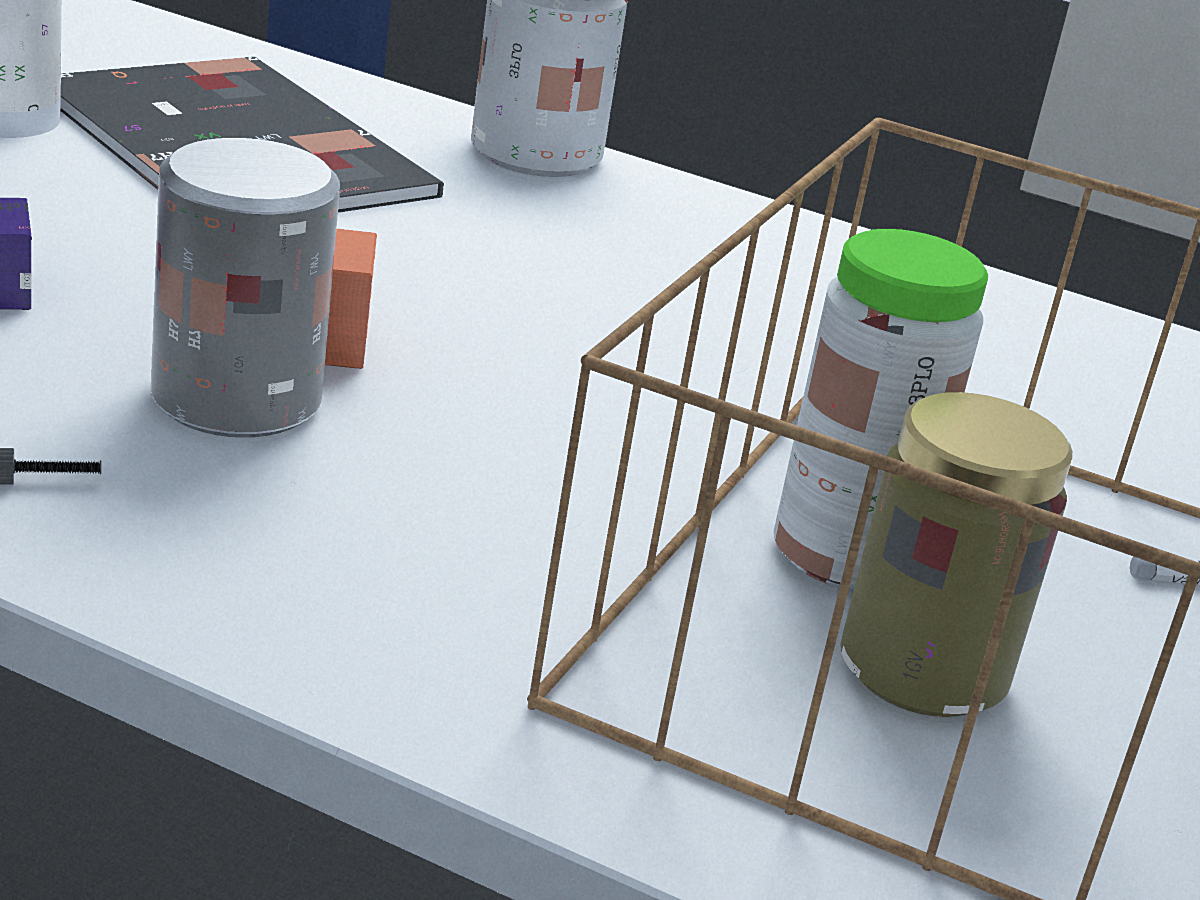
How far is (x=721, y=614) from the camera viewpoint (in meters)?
0.77

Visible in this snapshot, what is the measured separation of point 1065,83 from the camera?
3749mm

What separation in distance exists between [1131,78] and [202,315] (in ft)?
10.46

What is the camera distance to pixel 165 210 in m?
0.79

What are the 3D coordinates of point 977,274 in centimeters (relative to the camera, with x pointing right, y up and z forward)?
(14.4, 6.7, 74.5)

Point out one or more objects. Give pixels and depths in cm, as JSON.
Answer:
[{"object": "book", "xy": [236, 107], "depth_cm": 114.7}]

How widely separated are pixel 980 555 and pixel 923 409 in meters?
0.06

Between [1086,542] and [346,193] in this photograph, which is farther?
[346,193]

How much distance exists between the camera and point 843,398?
2.477ft

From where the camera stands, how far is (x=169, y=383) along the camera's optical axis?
0.82 m

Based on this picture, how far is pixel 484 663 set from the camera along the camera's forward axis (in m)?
0.71

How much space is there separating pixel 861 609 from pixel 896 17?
434.6cm

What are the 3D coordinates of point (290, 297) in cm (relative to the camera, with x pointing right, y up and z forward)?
(-12.8, 6.3, 80.3)

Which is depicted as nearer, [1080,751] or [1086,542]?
[1080,751]

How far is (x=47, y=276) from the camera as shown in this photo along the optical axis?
93.8 centimetres

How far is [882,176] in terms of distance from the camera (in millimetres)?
3830

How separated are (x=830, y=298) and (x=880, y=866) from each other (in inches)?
8.85

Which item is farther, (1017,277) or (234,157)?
(1017,277)
